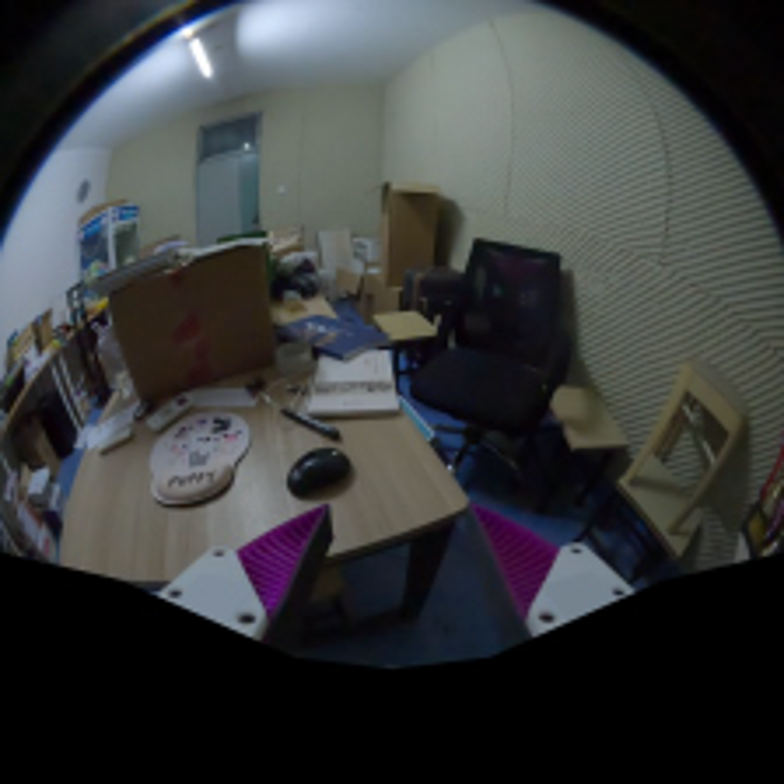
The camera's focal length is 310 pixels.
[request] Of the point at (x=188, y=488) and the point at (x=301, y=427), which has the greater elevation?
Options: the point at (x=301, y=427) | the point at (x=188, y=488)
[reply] the point at (x=188, y=488)
